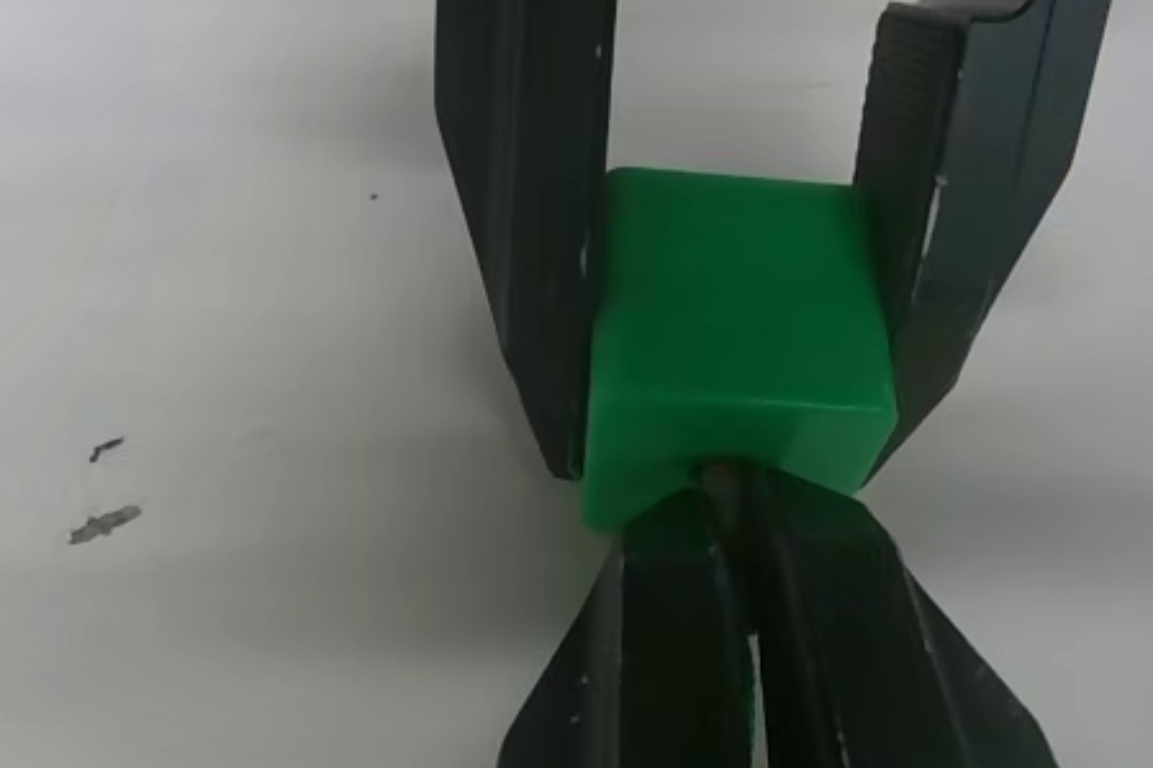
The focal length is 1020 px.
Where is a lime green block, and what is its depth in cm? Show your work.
Position in the image: (740, 332)
Edge pixels: (594, 348), (889, 365)
Apparent size = sqrt((889 - 594)^2 + (365 - 348)^2) = 295 px
Actual size: about 2.6 cm
Depth = focal length * actual size / apparent size = 1020 * 2.6 / 295 = 9.0 cm
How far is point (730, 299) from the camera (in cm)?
9.3
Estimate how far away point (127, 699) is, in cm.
10.1
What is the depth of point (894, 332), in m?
0.093
